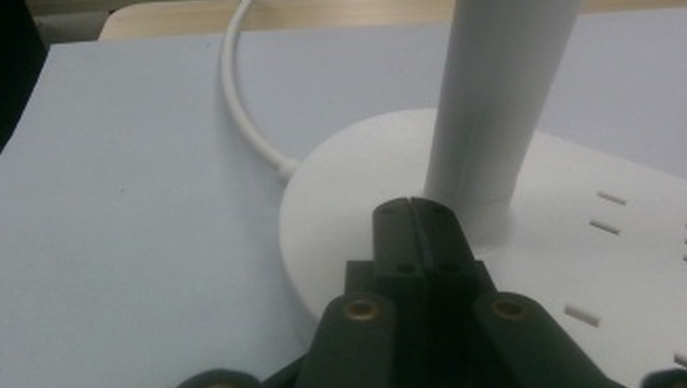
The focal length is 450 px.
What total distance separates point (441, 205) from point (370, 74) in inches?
5.92

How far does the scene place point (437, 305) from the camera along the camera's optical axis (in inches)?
2.96

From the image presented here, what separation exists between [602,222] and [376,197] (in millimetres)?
64

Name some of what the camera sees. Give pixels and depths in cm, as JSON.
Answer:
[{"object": "desk lamp", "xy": [508, 86], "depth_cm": 8.7}]

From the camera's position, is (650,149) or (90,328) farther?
(650,149)

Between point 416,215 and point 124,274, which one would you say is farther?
point 124,274

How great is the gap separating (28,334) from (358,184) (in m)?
0.11

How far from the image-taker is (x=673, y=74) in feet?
0.76

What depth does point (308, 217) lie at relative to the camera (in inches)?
4.96

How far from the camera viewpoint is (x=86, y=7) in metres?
1.24

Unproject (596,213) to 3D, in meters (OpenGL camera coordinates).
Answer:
(0.072, -0.006, -0.125)

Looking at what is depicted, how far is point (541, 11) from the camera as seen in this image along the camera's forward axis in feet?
0.25

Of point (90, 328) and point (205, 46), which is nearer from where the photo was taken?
point (90, 328)

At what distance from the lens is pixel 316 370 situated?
5.8 centimetres

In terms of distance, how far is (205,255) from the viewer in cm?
15.8

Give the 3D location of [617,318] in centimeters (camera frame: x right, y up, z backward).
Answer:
(6.5, -2.9, -10.2)

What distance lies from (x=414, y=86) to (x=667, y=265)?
5.56 inches

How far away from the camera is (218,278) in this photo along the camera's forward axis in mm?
151
